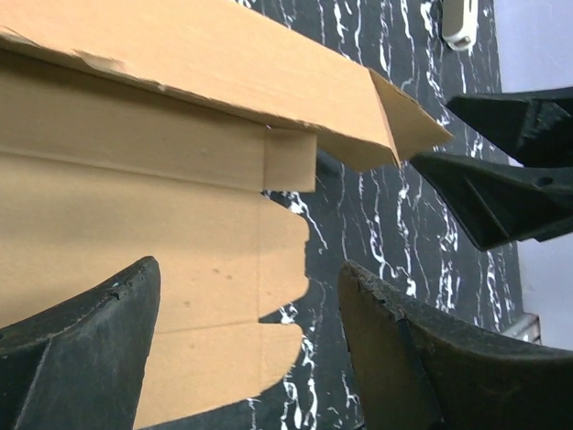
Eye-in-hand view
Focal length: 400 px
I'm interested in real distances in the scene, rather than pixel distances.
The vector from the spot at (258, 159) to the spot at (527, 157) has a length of 209 millimetres.
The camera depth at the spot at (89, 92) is 203 millimetres.
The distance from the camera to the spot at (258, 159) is 284 millimetres.
